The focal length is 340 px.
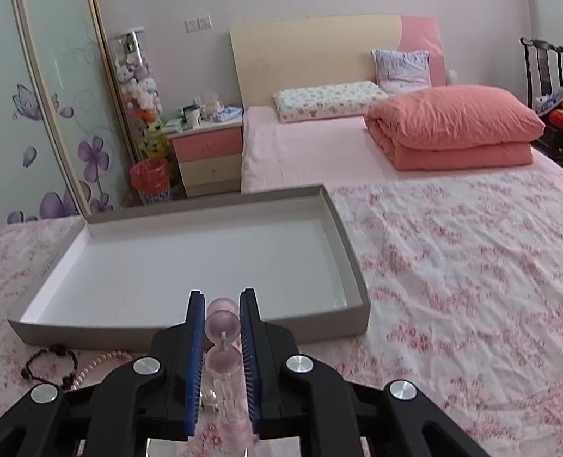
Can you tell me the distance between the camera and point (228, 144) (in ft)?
6.482

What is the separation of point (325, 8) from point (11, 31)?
187.4cm

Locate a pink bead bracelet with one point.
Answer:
[223,323]

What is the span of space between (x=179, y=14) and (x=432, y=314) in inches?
90.21

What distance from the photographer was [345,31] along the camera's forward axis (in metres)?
1.910

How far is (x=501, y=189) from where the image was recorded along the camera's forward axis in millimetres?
416

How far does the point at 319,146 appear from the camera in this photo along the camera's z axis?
145.7 centimetres

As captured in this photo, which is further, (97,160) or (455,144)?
(97,160)

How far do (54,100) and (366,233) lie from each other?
1.686m

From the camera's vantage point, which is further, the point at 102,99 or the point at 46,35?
the point at 102,99

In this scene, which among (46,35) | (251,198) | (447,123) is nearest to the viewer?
(251,198)

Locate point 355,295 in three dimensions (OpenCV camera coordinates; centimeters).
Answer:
(6.2, 5.5, 27.0)

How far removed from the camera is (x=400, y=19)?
1.878 metres

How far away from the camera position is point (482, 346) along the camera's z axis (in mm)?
220

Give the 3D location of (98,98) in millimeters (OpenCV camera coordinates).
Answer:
(-1145, -841, 1799)

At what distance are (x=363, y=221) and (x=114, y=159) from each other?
2045 millimetres

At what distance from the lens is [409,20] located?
74.24 inches

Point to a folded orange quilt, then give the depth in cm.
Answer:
[451,124], 105.5 cm

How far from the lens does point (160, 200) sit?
80.09 inches
